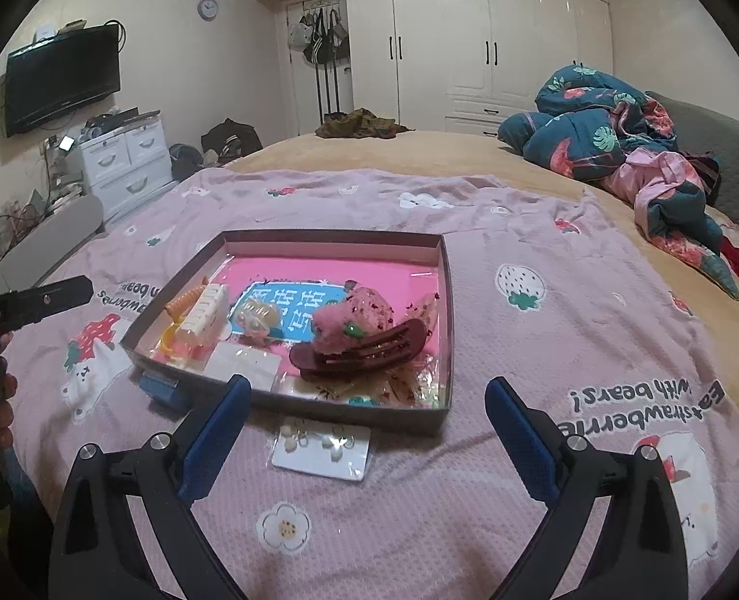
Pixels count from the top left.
What's the distance from my viewpoint to the white earring card @ (322, 447)? Approximately 181 mm.
Depth estimate for the surface at (202, 162), please. That's 1610 mm.
depth from camera for the surface at (142, 132) About 1020 mm.
How far into the scene is the shallow box @ (446, 319), counting from the camera? Depth: 246 mm.
What's the distance between the white earring card @ (322, 447) and the shallow box @ (446, 319)? My estimate is 143 mm.
How far from the camera would you say the pink fluffy clip @ (349, 319) is? Its depth is about 213 mm.
